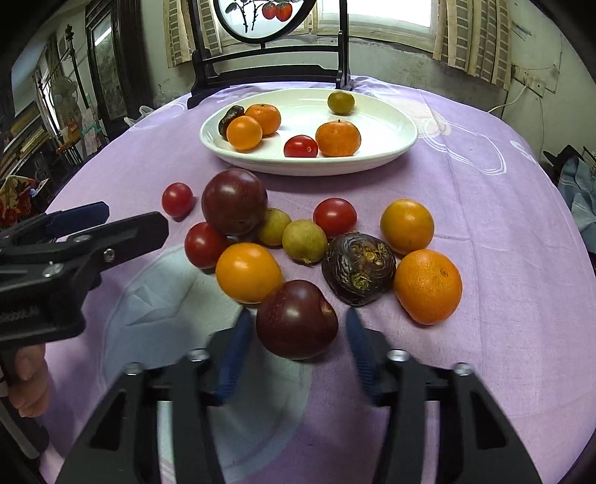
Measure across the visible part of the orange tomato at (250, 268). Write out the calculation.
True span ~ 3.4 cm
Edges: (223, 291), (270, 253)
Span in pixels = sqrt((270 - 223)**2 + (291 - 253)**2) = 60 px
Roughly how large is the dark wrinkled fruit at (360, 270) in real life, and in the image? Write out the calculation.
True span ~ 4.2 cm
Edges: (342, 234), (376, 299)
Span in pixels = sqrt((376 - 342)**2 + (299 - 234)**2) = 73 px
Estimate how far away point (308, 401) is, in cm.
10.1
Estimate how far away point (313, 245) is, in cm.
13.9
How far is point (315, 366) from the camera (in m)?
0.112
